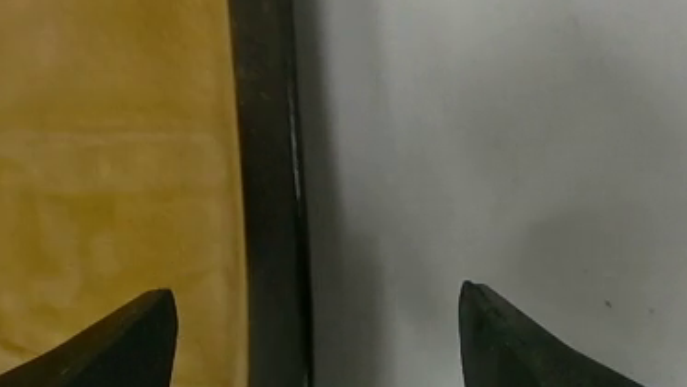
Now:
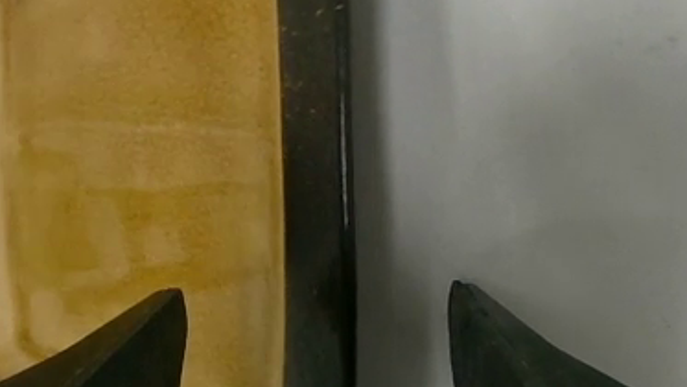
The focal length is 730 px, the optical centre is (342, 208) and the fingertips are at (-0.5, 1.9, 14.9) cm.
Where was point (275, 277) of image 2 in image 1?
[237, 259]
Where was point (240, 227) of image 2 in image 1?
[201, 213]
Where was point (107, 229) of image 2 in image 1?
[74, 224]
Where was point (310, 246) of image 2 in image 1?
[266, 219]
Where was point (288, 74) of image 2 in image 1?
[240, 65]
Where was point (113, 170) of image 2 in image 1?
[78, 165]
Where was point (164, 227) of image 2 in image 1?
[129, 218]
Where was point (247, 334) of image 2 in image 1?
[212, 312]
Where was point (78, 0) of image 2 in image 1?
[36, 5]
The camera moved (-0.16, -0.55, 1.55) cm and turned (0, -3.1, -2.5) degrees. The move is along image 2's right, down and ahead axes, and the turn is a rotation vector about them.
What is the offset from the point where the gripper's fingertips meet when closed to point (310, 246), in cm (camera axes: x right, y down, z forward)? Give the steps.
Match in image 1: (266, 219)
Lens distortion: small
Without the rotation = (266, 219) rotated by (0, 3.1, 2.5) degrees = (305, 217)
Parallax in y = 217 - 246 = -29 px
Pixels from centre = 217 - 208 = 9 px
Depth = (focal length × move down - pixels from centre × move ahead) / parallax = (730 × (-0.55) - 9 × 1.55) / (-29) = (-401.5 - 13.95) / (-29) = -415.45 / (-29) = 14.3 cm
Right of the camera = (x - centre x) × depth / focal length = (310 - 342) × 14.3 / 730 = -0.6 cm
Down from the camera = (y - centre y) × depth / focal length = (246 - 208) × 14.3 / 730 = 0.7 cm
Offset = (right, down, depth) - fingertips = (-0.6, 0.7, 14.3) - (-0.5, 1.9, 14.9) = (-0.1, -1.2, -0.6) cm
Between the fingers? maybe
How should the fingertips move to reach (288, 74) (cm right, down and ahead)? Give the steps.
Match in image 1: (240, 65)
Lens distortion: small
Without the rotation = (240, 65) rotated by (0, 3.1, 2.5) degrees = (286, 62)
Parallax in y = 62 - 74 = -12 px
Pixels from centre = 62 - 208 = -146 px
Depth = (focal length × move down - pixels from centre × move ahead) / parallax = (730 × (-0.55) - (-146) × 1.55) / (-12) = (-401.5 - (-226.3)) / (-12) = -175.2 / (-12) = 14.6 cm
Right of the camera = (x - centre x) × depth / focal length = (288 - 342) × 14.6 / 730 = -1.1 cm
Down from the camera = (y - centre y) × depth / focal length = (74 - 208) × 14.6 / 730 = -2.7 cm
Offset = (right, down, depth) - fingertips = (-1.1, -2.7, 14.6) - (-0.5, 1.9, 14.9) = (-0.6, -4.6, -0.3) cm
Between the fingers? no
